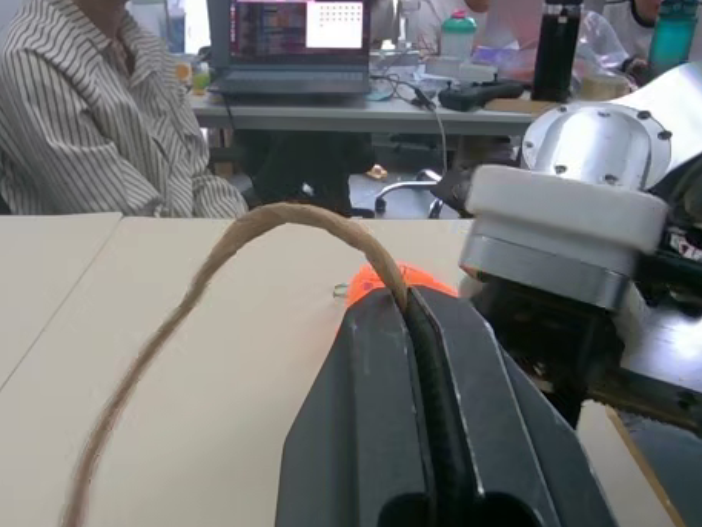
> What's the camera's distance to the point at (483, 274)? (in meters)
Depth: 0.199 meters.
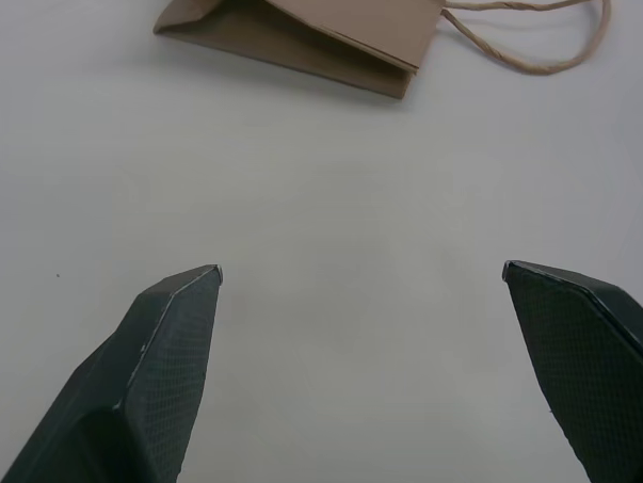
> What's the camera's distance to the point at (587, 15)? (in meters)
Depth: 0.249 meters.
